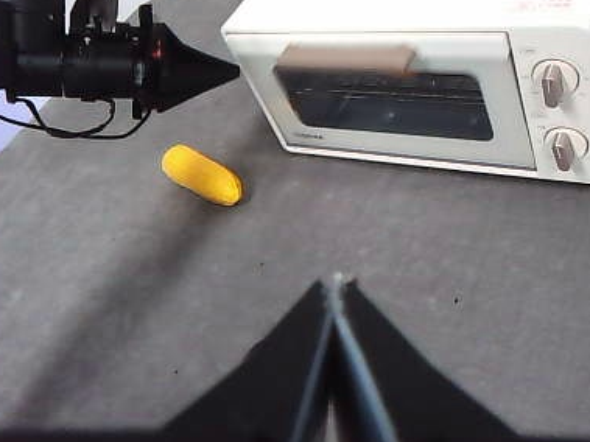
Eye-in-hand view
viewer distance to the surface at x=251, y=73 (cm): 73.7
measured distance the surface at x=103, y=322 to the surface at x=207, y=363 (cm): 14.9
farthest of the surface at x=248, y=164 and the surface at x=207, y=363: surface at x=248, y=164
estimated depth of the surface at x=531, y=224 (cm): 65.1
